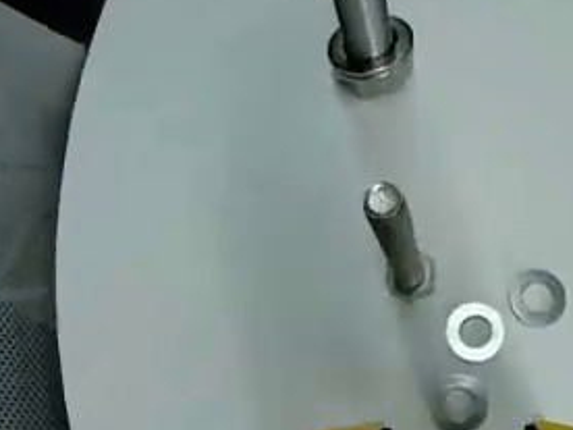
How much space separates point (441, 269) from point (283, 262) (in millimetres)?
60

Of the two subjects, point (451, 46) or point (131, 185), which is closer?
point (451, 46)

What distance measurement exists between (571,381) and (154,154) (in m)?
0.209

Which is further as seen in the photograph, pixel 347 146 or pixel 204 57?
pixel 204 57

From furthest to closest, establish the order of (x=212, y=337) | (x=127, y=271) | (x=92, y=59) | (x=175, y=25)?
(x=92, y=59) > (x=175, y=25) > (x=127, y=271) > (x=212, y=337)

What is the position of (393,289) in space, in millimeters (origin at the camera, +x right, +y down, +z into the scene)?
(37, 26, 147)

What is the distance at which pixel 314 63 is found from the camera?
0.204 m

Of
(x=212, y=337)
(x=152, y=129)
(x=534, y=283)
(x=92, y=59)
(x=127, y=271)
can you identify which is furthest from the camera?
(x=92, y=59)

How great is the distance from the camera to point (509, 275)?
0.135 metres

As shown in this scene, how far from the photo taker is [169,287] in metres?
0.184

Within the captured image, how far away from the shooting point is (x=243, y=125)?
0.665 ft

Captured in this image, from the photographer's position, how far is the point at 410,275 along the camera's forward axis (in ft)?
0.414

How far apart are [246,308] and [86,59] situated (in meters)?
0.243

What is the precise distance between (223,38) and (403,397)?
207mm

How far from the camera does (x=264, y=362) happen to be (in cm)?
15.6

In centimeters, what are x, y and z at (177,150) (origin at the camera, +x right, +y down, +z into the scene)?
(-5.6, -3.1, 21.2)

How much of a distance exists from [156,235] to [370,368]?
0.113 meters

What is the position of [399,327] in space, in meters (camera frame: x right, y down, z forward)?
(0.038, 0.039, 0.143)

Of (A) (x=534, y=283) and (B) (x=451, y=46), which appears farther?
(B) (x=451, y=46)

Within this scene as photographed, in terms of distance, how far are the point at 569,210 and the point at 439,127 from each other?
0.063 meters

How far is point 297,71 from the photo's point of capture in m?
0.206

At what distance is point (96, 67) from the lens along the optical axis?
0.916 ft

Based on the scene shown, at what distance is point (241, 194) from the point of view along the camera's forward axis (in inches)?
7.38
